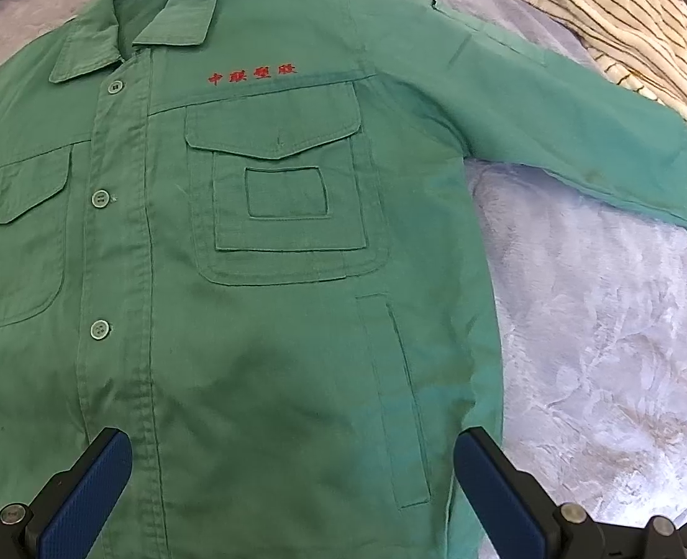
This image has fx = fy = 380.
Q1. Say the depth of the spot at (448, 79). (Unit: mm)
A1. around 249 mm

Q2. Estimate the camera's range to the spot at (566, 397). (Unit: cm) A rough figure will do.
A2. around 23 cm

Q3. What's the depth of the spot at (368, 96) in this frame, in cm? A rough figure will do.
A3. around 24 cm

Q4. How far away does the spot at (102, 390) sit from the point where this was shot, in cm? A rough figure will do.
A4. around 21 cm

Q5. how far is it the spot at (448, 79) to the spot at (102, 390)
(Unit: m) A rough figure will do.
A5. around 0.33 m

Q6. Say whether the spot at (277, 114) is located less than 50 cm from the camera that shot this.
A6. yes

